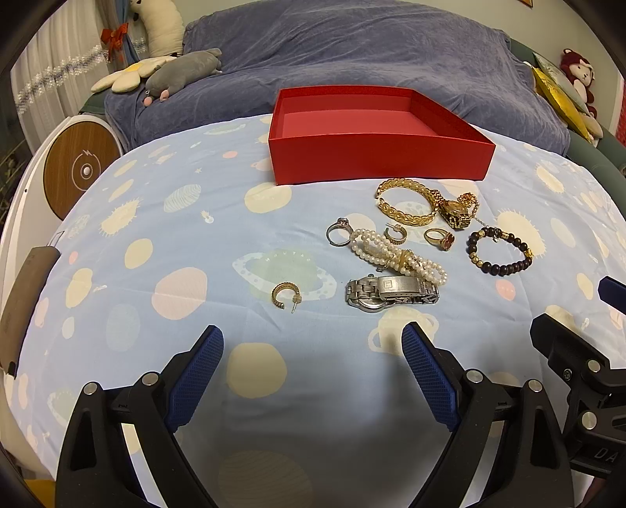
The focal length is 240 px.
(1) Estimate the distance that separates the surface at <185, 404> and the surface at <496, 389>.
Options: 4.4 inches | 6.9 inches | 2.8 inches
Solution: 4.4 inches
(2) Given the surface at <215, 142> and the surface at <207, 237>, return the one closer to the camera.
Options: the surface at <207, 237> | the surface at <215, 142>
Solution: the surface at <207, 237>
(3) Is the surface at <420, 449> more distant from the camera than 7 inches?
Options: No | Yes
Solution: No
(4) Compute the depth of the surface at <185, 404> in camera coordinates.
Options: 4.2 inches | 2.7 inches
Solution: 2.7 inches
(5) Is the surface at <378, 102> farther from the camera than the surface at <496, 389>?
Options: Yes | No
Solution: Yes
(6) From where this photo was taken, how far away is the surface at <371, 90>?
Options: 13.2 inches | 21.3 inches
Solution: 13.2 inches
